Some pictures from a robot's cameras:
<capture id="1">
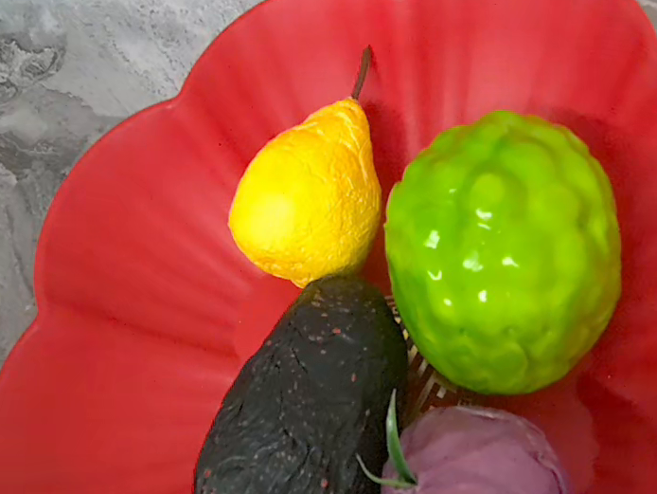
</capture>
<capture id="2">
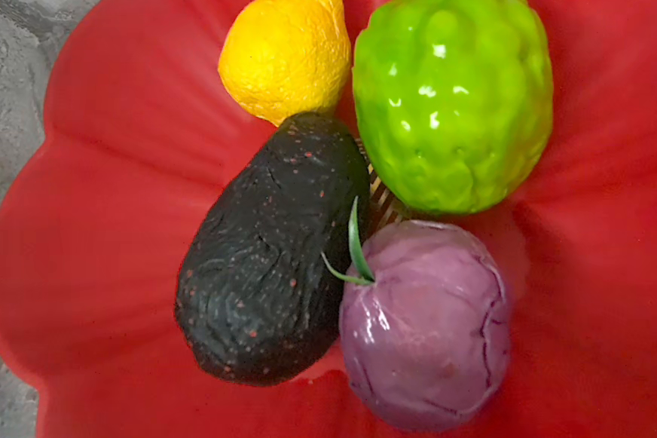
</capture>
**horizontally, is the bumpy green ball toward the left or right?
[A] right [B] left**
A

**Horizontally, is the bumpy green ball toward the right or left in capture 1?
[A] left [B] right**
B

